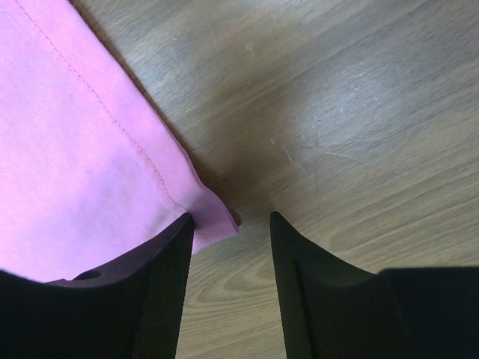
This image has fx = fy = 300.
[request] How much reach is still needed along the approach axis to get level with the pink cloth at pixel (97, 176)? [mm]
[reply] ~13 millimeters
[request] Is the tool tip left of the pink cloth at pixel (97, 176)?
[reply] no
